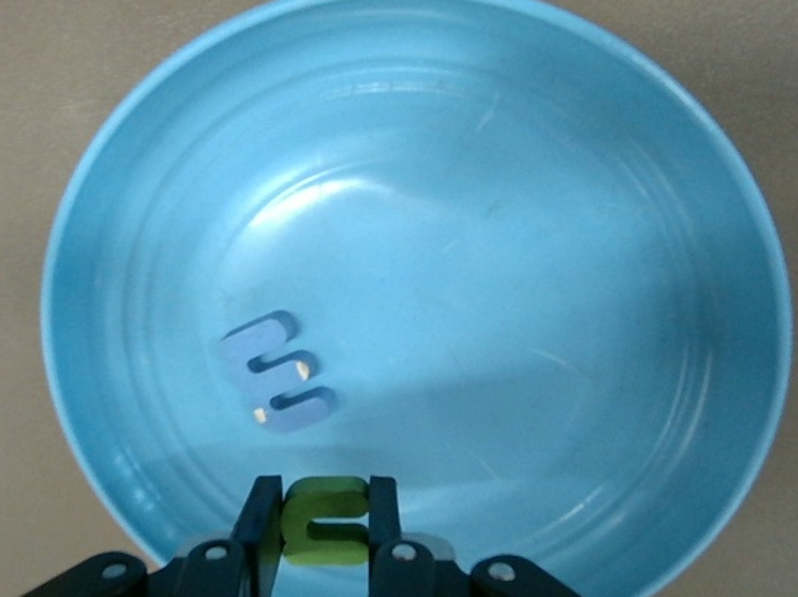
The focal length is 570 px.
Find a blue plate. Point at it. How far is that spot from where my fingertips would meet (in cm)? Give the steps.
Where the fingertips would meet: pixel (323, 531), depth: about 16.4 cm
Blue plate: pixel (618, 180), depth: about 14.6 cm
Ahead = object depth - fingertip depth = 14.6 - 16.4 = -1.8 cm
Right of the fingertips: about 7.7 cm
Down from the fingertips: about -9.7 cm
Distance = sqrt(ahead^2 + right^2 + down^2) = sqrt((-1.8)^2 + 7.7^2 + (-9.7)^2) = 12.5 cm
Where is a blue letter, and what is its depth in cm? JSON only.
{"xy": [274, 375], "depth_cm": 17.3}
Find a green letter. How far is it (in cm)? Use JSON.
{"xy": [325, 547], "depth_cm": 14.5}
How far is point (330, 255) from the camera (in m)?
0.17
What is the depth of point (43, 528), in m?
0.22
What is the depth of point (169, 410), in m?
0.19
